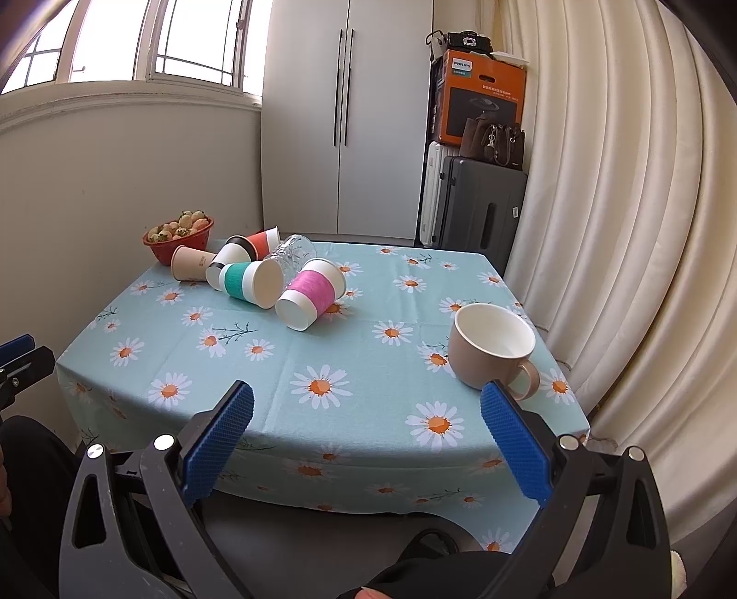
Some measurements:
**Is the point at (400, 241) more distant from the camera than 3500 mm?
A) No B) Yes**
A)

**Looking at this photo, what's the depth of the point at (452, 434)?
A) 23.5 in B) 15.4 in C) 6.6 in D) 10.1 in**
D)

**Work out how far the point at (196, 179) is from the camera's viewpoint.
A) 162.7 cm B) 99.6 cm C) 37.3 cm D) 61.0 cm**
B)

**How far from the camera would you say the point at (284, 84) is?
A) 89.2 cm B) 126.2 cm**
B)

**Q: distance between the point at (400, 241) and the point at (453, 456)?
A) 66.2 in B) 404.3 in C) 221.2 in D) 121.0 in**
A)

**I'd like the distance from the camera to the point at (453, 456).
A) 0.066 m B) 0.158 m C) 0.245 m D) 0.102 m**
C)

